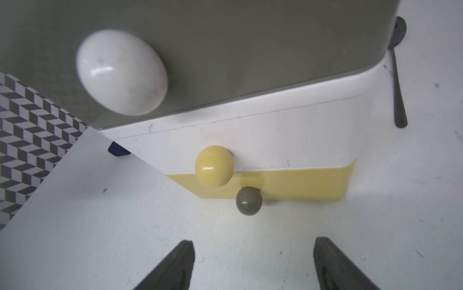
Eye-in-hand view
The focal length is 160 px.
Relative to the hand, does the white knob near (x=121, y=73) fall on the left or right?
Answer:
Left
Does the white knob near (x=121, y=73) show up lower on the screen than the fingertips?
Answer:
No
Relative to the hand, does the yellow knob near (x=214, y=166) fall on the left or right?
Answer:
Left
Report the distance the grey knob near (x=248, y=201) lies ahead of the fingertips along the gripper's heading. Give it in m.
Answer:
~0.062 m
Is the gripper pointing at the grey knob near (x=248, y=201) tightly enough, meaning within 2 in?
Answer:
Yes
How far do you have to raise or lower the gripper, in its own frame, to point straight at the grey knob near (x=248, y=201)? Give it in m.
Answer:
0.025 m down
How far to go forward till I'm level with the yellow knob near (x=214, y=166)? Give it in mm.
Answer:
~34 mm
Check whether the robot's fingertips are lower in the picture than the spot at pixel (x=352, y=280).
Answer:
No
